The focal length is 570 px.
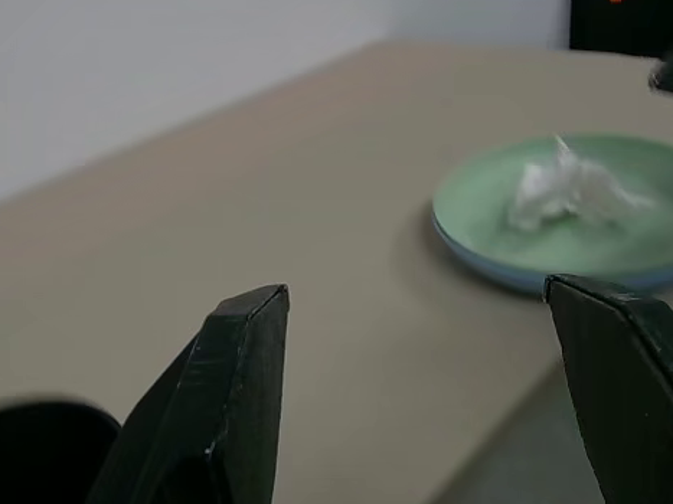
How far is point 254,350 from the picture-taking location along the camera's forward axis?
0.08 metres

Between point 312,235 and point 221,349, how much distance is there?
369 millimetres

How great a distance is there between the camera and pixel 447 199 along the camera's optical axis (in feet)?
1.36

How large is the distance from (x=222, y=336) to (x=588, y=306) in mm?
55

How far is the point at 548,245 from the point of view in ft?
1.20

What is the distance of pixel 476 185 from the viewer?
1.416 feet

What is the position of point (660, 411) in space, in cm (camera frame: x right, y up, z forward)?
(3.8, -1.9, 6.5)

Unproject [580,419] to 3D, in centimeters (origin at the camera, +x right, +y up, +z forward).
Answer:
(4.0, -2.8, 9.1)

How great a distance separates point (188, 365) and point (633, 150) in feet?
1.40

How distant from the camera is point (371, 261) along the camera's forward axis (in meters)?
0.40

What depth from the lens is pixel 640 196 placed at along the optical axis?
39.0cm

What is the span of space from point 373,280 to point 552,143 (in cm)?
19.6

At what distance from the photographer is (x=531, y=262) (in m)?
0.35

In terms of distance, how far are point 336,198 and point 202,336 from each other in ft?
1.35

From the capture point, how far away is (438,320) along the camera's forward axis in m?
0.34

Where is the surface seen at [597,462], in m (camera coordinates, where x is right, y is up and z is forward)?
(0.039, -0.032, 0.084)

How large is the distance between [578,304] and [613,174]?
1.218 ft

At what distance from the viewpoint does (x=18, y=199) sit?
60.4 centimetres
